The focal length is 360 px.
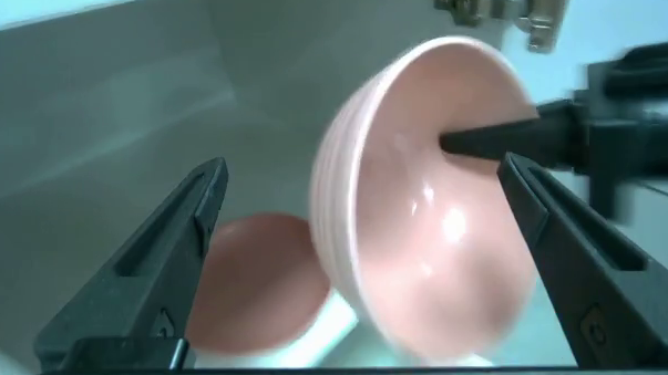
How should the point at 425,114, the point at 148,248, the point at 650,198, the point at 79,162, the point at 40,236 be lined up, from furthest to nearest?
the point at 79,162 → the point at 40,236 → the point at 650,198 → the point at 425,114 → the point at 148,248

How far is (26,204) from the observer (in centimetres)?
49.2

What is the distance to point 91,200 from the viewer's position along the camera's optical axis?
0.491 metres

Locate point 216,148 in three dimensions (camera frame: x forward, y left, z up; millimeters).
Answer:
(574, 185, 61)

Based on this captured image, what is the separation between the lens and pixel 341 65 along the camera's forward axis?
475 mm

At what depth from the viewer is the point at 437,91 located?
0.748 feet

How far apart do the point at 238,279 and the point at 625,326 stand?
0.338 meters

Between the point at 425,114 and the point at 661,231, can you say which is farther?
the point at 661,231

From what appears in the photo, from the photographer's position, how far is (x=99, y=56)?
1.752 feet

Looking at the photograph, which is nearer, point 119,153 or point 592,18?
point 592,18

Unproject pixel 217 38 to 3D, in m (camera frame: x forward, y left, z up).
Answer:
(0.639, 0.204, 0.262)

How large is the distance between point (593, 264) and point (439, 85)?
164 mm

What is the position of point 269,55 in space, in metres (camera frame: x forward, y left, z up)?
(0.567, 0.100, 0.205)

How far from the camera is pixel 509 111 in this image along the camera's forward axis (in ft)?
0.737

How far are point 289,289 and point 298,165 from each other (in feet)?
0.729

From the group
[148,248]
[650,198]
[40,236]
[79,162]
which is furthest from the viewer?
[79,162]

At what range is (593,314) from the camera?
0.082 m

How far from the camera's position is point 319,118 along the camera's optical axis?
22.00 inches

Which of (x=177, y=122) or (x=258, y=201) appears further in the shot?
(x=177, y=122)

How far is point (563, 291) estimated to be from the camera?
0.095 m

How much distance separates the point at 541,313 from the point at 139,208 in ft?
1.811

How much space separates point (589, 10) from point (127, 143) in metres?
0.636

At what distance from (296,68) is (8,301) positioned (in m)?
0.438
